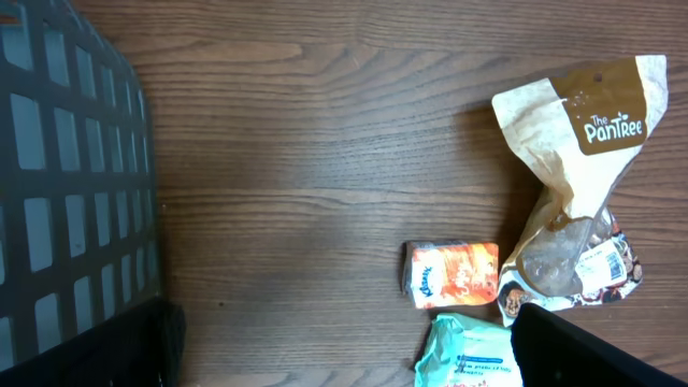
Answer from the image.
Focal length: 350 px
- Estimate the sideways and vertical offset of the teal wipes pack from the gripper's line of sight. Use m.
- Move the gripper 0.104 m to the right and 0.183 m down.
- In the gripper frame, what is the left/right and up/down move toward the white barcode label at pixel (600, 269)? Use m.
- The in-plane displacement from the gripper axis to the white barcode label at pixel (600, 269) amounts to 0.224 m to the right and 0.120 m down.
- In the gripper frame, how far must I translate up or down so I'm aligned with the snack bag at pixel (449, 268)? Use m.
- The up/down move of the end effector in its own frame that lines it up with the snack bag at pixel (449, 268) is 0.110 m down.
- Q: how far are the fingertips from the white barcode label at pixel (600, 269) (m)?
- Close to 0.308 m.
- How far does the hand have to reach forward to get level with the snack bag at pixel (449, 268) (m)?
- Approximately 0.163 m.
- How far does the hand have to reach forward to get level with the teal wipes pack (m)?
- 0.131 m ahead.
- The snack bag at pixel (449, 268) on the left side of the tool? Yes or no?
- no
